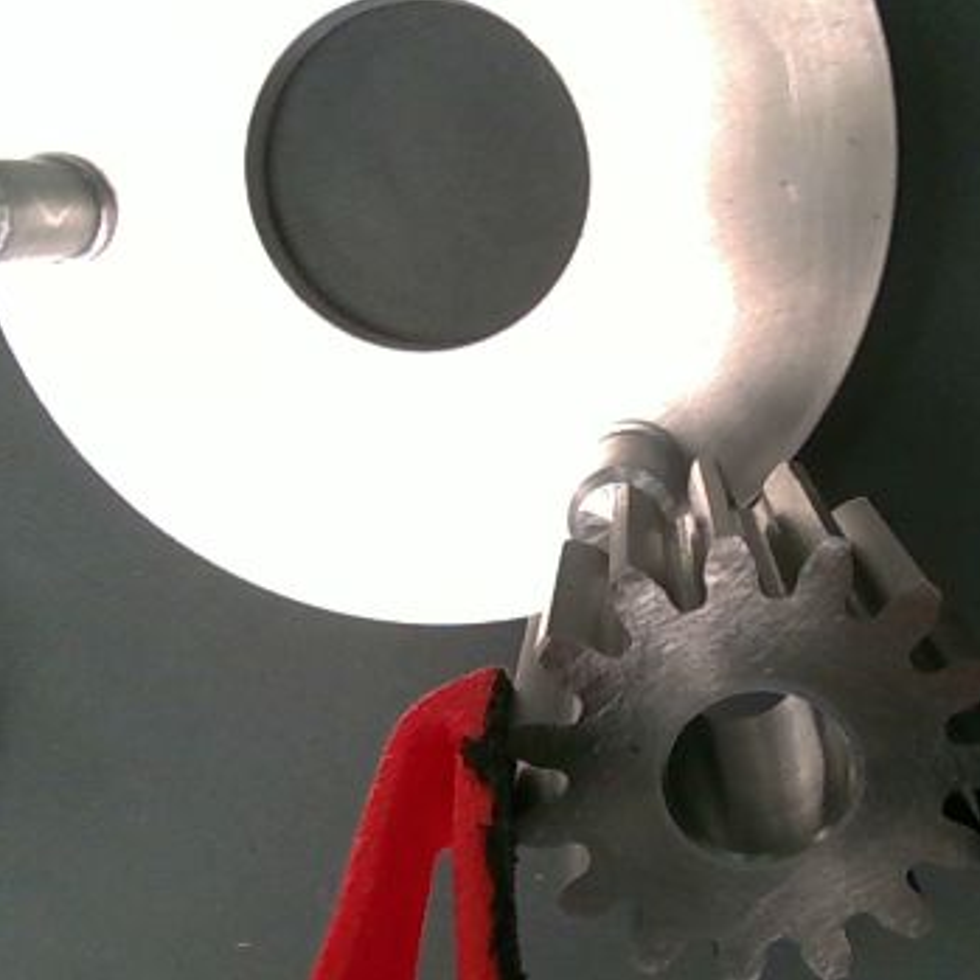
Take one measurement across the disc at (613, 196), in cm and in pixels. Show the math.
Actual size ≈ 11.2 cm
Opposite edges: (119, 196), (891, 196)
Size in the image = 891 − 119 = 772 px
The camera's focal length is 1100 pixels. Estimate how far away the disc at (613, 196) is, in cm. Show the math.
Distance from the camera = focal length × actual size / size in the image = 1100 × 11.2 / 772 = 16.0 cm
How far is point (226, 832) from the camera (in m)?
0.185
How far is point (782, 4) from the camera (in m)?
0.150
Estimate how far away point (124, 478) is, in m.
0.168
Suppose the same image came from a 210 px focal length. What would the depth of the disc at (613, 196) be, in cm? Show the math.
Distance from the camera = focal length × actual size / size in the image = 210 × 11.2 / 772 = 3.0 cm
